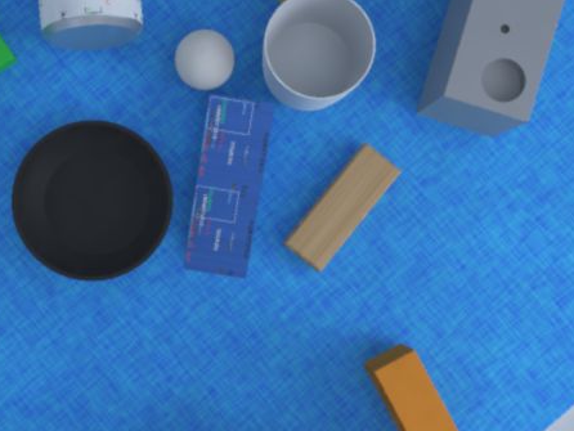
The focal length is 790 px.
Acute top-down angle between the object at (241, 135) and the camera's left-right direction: 81 degrees
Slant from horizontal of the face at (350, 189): 0 degrees
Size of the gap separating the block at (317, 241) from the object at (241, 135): 2.1cm
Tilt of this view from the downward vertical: 7 degrees
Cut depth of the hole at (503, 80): 0.8cm
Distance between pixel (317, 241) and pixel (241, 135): 8.7cm
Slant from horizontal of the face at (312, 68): 0 degrees
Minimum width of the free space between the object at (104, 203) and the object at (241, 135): 1.7cm
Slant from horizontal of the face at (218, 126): 14 degrees
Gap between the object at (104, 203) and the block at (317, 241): 7.8cm
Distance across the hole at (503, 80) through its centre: 2.8cm
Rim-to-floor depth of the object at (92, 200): 2.1cm
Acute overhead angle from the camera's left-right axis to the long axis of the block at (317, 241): 51 degrees
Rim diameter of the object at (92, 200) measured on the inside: 10.1cm
